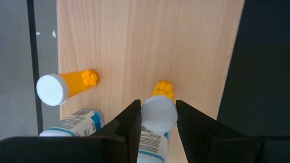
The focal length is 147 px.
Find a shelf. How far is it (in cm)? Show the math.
Location: (149, 45)
Edge pixels: (59, 61), (229, 61)
Apparent size = 229 − 59 = 170 px
Actual size ≈ 18.9 cm
Depth = focal length × actual size ÷ apparent size = 147 × 18.9 ÷ 170 = 16.3 cm
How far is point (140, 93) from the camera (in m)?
0.163
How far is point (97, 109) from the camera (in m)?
0.178
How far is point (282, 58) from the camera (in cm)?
13.7
